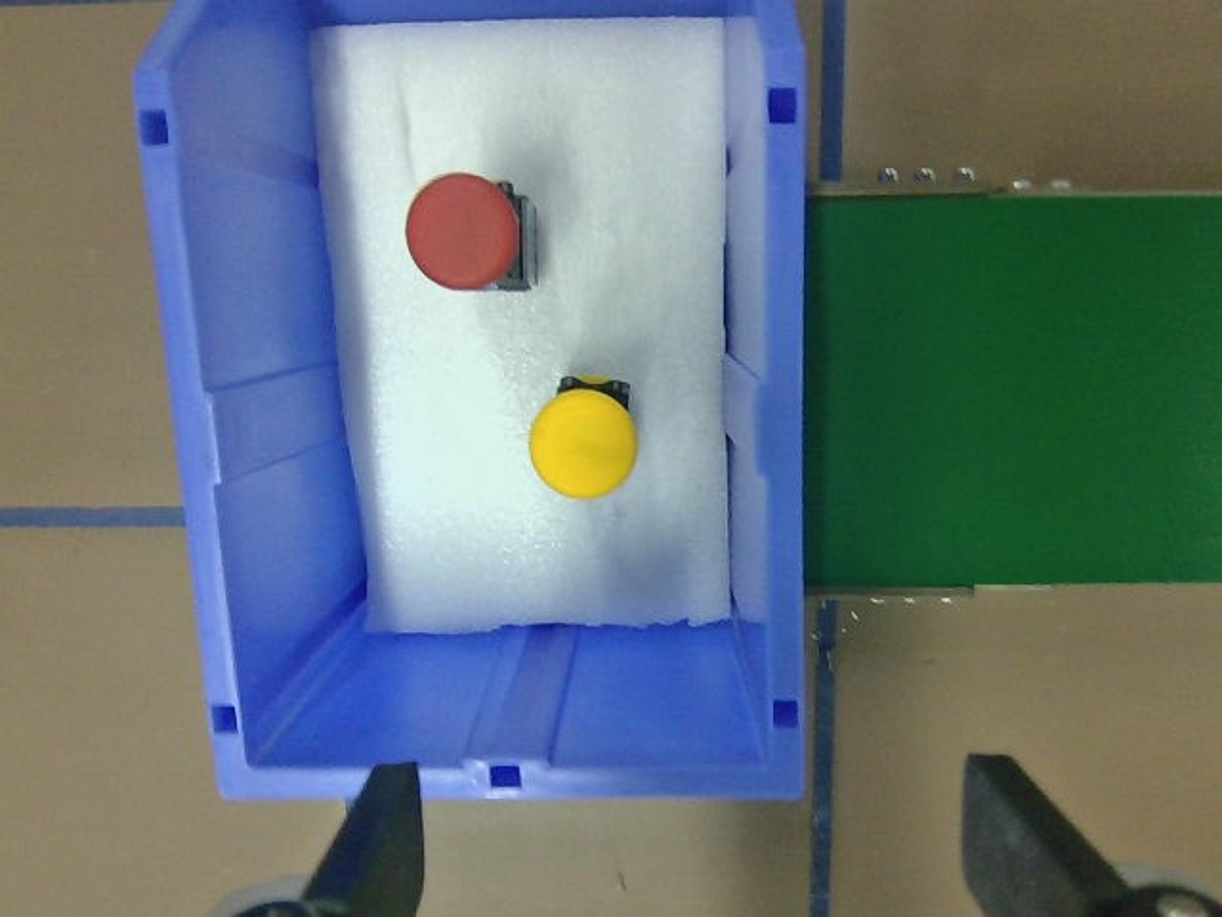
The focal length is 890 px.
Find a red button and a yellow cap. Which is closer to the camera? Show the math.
Red button: at (461, 218), depth ~ 27.6 cm
Yellow cap: at (583, 438), depth ~ 30.9 cm
Compare the depths: 27.6 < 30.9
Closer to the camera: red button
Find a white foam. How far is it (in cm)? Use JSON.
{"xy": [596, 113], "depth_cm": 34.1}
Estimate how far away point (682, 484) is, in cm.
36.3
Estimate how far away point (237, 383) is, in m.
0.288
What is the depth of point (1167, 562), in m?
0.324
